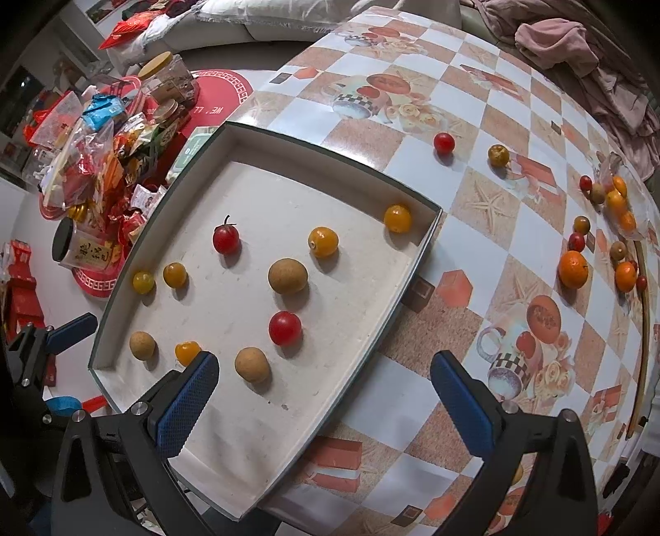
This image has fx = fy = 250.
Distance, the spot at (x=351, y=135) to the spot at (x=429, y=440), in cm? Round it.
About 28 cm.
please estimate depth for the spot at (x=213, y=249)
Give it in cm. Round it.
Close to 20 cm.
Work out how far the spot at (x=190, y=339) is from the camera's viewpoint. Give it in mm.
About 190 mm from the camera.
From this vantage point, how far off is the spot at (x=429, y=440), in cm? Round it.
Looks like 16 cm.
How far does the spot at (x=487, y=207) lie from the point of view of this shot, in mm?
I'd say 189 mm.
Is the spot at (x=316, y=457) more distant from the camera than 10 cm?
Yes.
